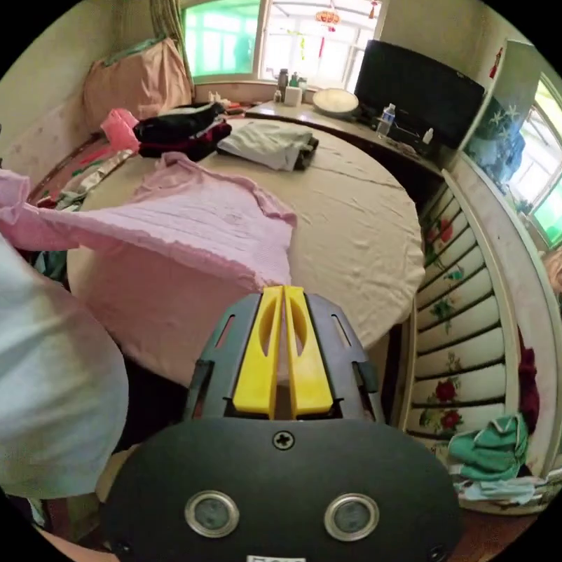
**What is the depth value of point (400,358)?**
Approx. 96.4 centimetres.

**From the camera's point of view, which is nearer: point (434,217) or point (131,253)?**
Point (131,253).

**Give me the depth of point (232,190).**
Approx. 52.9 centimetres.

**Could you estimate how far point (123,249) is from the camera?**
Approx. 39.1 centimetres.

